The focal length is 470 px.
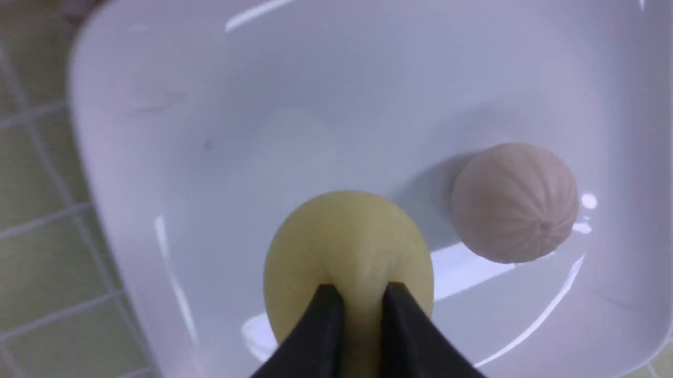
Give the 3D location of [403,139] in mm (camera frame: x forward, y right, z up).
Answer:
(209, 28, 24)

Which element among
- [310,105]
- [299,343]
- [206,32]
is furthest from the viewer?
[310,105]

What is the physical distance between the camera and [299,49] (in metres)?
0.19

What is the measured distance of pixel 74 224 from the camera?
19.2cm

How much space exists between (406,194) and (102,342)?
0.15m

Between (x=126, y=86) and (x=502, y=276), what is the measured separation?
0.618 feet

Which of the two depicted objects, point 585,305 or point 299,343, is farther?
point 585,305

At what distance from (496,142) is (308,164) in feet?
0.29

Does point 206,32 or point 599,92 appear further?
point 599,92

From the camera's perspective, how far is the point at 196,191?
19.4 cm

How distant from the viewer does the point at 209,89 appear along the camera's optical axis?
185 mm

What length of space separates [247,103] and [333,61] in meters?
0.04

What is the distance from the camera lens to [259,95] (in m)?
0.19

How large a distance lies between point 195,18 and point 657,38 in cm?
21.5

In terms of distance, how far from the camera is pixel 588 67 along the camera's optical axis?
0.22 meters

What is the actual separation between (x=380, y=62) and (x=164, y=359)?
15.5cm

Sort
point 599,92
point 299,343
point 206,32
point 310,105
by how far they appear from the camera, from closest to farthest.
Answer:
point 299,343 < point 206,32 < point 310,105 < point 599,92

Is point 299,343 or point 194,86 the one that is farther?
point 194,86

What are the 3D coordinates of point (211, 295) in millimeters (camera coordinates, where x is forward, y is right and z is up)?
(205, -55, -43)

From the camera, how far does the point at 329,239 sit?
11.7 cm

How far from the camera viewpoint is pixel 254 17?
0.588ft

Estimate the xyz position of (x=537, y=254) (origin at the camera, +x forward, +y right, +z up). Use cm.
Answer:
(19.1, 7.9, -2.4)

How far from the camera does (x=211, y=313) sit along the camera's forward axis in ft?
0.68
